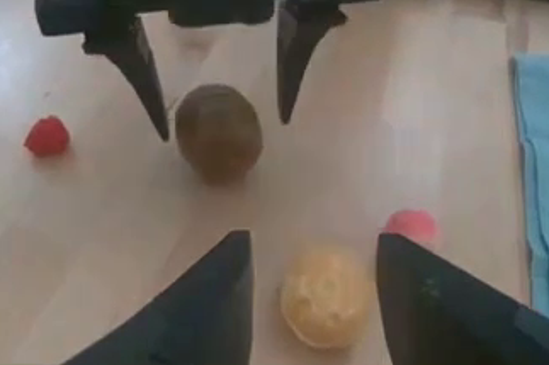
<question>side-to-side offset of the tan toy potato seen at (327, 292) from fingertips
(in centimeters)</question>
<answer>right 2.3 cm</answer>
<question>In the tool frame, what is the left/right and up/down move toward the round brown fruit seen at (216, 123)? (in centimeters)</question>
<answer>left 3.3 cm and down 2.9 cm</answer>
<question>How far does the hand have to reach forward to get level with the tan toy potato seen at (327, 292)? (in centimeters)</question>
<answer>12.5 cm</answer>
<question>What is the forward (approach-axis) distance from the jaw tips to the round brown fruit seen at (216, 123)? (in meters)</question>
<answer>0.218 m</answer>
